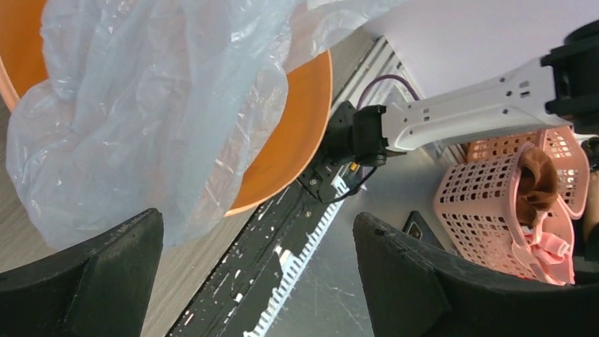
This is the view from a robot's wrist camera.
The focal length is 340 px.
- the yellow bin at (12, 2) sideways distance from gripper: Left by 143 mm.
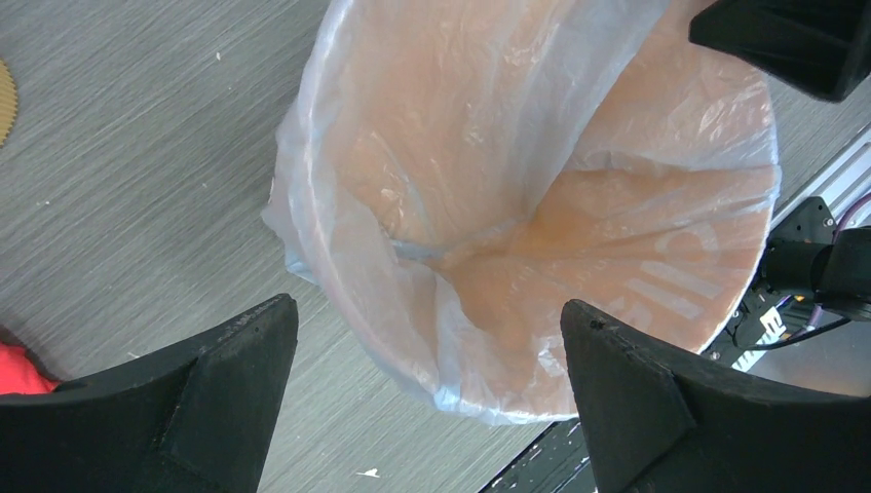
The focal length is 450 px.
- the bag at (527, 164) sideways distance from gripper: Right by 76 mm.
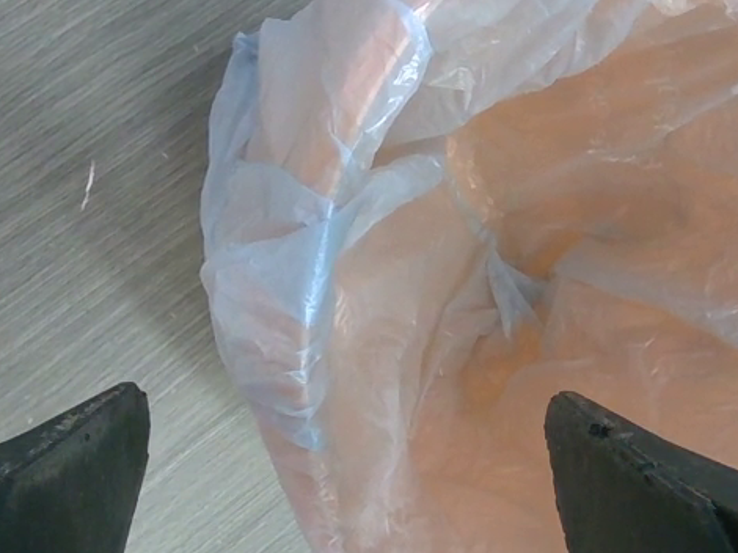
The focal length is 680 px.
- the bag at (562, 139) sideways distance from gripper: Right by 106 mm.
